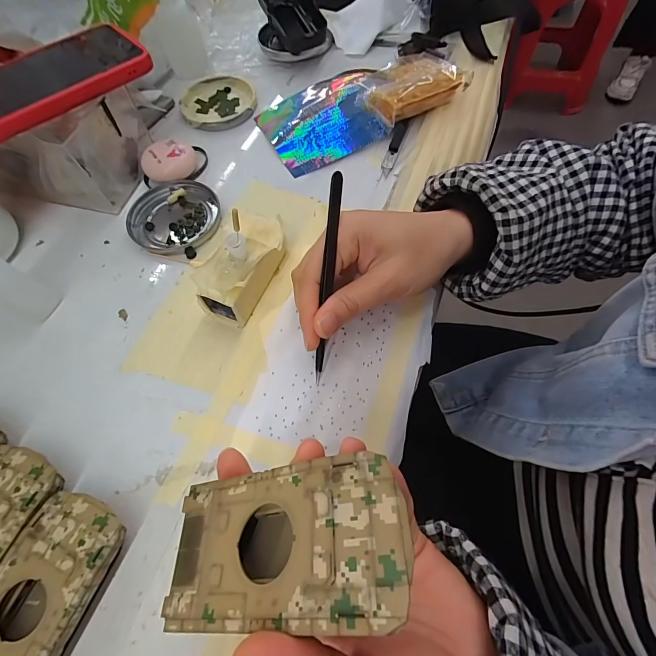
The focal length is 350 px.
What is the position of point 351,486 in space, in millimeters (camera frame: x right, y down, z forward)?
(8, 55, 121)

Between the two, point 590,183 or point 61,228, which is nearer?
point 590,183

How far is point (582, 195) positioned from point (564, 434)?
176mm

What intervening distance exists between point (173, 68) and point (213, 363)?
379mm

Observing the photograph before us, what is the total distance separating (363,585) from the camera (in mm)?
104

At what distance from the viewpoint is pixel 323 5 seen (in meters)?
0.47

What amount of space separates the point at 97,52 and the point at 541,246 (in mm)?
467

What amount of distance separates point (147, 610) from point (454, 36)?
0.60 meters

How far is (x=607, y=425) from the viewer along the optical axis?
206 millimetres

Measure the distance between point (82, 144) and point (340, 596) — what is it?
34.8 cm

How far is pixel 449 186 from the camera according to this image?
0.808 ft

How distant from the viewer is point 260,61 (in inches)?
16.18

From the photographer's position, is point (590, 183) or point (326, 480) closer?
point (326, 480)

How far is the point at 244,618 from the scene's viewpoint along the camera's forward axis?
0.12m

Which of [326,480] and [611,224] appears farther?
[611,224]

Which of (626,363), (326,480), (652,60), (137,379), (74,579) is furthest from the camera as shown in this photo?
(652,60)

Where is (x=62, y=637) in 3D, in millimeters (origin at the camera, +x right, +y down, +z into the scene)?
(-129, 151, 171)

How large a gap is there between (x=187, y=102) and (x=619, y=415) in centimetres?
47.9

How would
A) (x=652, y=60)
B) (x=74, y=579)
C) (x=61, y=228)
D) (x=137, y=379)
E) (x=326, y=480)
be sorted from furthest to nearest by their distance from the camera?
(x=652, y=60), (x=61, y=228), (x=137, y=379), (x=74, y=579), (x=326, y=480)

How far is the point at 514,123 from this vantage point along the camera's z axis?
146.1cm

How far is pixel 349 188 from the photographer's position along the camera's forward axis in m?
0.32

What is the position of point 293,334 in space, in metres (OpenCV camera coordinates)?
(-0.026, 0.005, 0.259)

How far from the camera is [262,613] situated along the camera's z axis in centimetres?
11.3
